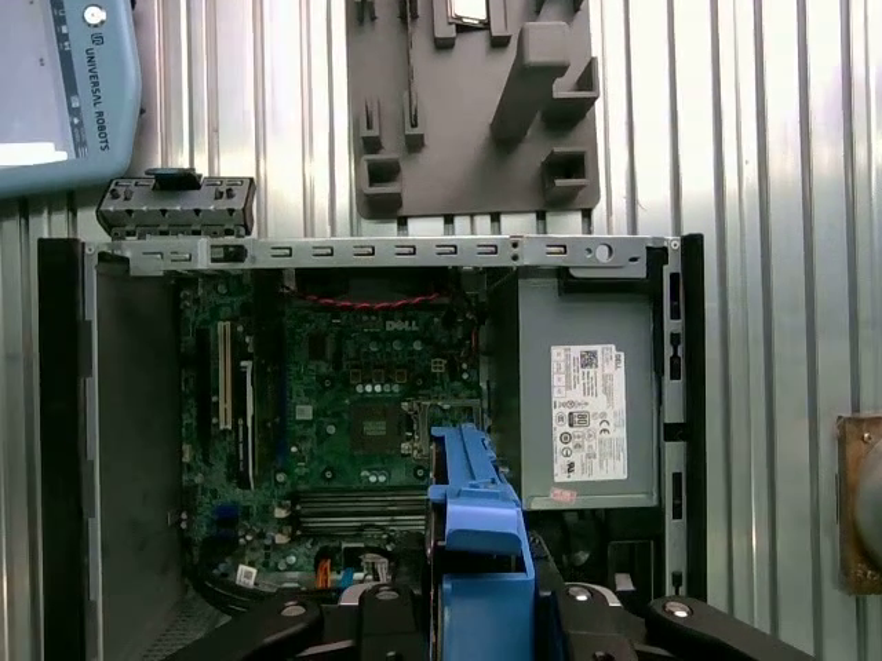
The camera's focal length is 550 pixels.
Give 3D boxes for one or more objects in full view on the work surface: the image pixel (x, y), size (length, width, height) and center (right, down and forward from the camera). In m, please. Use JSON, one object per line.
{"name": "black plastic part", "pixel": [542, 57], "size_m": [0.032, 0.029, 0.145], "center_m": [0.058, -0.168, 0.396]}
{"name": "black plastic part", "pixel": [414, 131], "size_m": [0.040, 0.016, 0.031], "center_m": [-0.022, -0.171, 0.450]}
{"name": "black plastic part", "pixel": [379, 175], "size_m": [0.035, 0.031, 0.045], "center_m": [-0.047, -0.116, 0.441]}
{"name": "black plastic part", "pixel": [370, 128], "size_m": [0.044, 0.017, 0.031], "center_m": [-0.057, -0.168, 0.449]}
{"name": "black plastic part", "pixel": [564, 175], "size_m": [0.036, 0.030, 0.044], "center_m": [0.098, -0.123, 0.447]}

